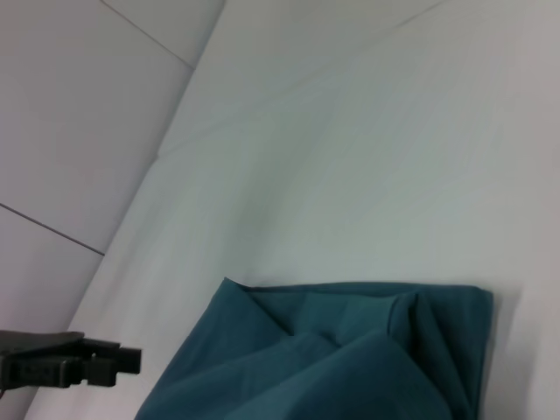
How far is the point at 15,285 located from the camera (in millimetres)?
789

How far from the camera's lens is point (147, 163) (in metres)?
0.94

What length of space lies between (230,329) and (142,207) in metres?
0.46

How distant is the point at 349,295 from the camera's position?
33.6 cm

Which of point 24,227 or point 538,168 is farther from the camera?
point 24,227

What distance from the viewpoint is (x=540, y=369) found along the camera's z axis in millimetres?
224

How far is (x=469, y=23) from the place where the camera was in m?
0.39

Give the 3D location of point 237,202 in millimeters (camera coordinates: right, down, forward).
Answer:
(-49, -11, 548)

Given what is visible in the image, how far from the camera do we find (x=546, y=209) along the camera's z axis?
259 mm

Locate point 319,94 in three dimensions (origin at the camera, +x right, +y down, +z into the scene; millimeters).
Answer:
(34, -117, 522)

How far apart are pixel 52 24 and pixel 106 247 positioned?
368 millimetres

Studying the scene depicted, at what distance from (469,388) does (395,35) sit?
320 millimetres

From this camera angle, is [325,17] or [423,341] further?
[325,17]

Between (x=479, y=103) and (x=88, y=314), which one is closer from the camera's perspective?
(x=479, y=103)

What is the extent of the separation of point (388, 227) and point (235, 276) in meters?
0.18

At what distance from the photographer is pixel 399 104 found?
403 mm

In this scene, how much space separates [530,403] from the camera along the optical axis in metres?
0.22
